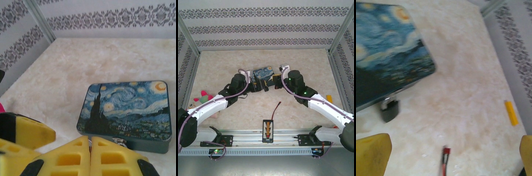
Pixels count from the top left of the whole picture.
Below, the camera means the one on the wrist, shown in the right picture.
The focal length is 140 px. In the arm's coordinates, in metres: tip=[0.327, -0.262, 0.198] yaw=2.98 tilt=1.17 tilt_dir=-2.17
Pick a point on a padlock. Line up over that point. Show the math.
Padlock: pixel (389, 110)
Where the gripper would land: (367, 157)
Gap right in the picture ≈ 0.004 m
Gap up in the picture ≈ 0.064 m
Picture right, in the arm's axes = (cos(yaw), sin(yaw)) = (cos(2.98), sin(2.98)) = (-0.987, 0.161)
Picture up, in the arm's axes = (-sin(yaw), cos(yaw)) = (-0.161, -0.987)
Move = gap right * picture right + gap up * picture up = 0.004 * (-0.987, 0.161) + 0.064 * (-0.161, -0.987) = (-0.014, -0.063) m
Goal = tip + move = (0.327, -0.262) + (-0.014, -0.063) = (0.313, -0.325) m
Distance to move = sqrt((-0.014)^2 + (-0.063)^2) = 0.065 m
Lined up before moving (within 0.02 m)? 0.065 >= 0.02, so no
